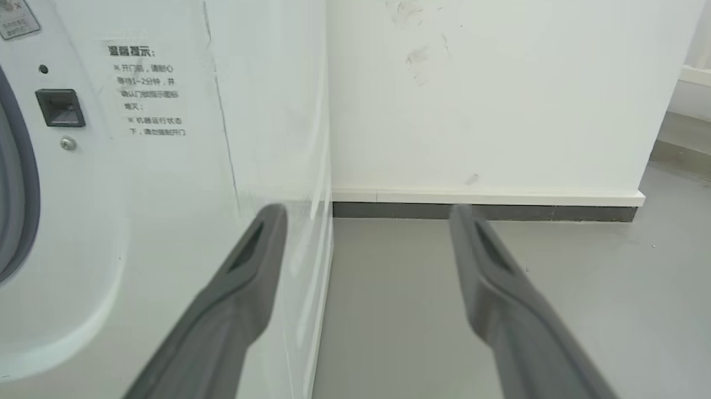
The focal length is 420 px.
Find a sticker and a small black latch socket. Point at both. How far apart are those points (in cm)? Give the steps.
Sticker: pixel (148, 101), depth ≈ 21.2 cm
Small black latch socket: pixel (57, 101), depth ≈ 23.5 cm
Difference across the image ≈ 6.5 cm
Depth difference = 23.5 − 21.2 = 2.3 cm
Total distance = √(difference across the image² + depth difference²) = √(6.5² + 2.3²) = 6.9 cm
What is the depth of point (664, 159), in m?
1.206
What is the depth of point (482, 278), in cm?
8.7
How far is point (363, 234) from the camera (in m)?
0.927
